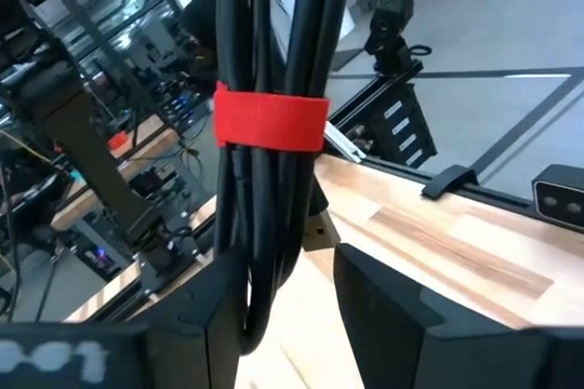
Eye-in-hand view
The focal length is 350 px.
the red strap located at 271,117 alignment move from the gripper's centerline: Left by 0.8 centimeters, up by 4.5 centimeters.
